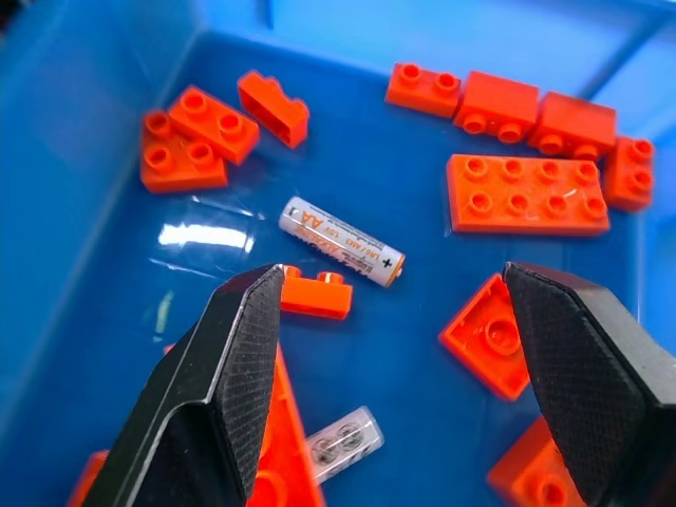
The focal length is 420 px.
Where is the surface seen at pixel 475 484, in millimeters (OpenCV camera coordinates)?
(44, 72, 129)

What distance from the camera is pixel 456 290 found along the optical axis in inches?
5.94

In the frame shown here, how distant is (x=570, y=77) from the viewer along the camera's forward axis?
0.168 m

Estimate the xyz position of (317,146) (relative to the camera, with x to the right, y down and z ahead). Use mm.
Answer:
(-6, -44, 171)

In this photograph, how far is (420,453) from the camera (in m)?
0.130

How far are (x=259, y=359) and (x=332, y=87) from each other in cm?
13.9

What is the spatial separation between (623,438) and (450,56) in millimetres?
154

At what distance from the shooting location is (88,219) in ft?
0.467

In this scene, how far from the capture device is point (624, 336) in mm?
64

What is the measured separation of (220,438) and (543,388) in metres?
0.063

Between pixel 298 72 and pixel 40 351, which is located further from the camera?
pixel 298 72

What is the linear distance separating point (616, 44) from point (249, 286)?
166mm

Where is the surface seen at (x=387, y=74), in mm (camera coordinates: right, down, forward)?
(24, -78, 182)

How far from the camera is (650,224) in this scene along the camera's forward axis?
16.4 centimetres

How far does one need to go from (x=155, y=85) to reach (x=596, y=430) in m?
0.178

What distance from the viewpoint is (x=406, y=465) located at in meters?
0.129

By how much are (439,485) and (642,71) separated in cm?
17.0

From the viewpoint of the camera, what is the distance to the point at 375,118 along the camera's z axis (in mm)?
177

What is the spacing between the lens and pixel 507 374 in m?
0.133

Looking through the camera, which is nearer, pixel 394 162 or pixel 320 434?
pixel 320 434

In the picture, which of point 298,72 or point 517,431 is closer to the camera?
point 517,431
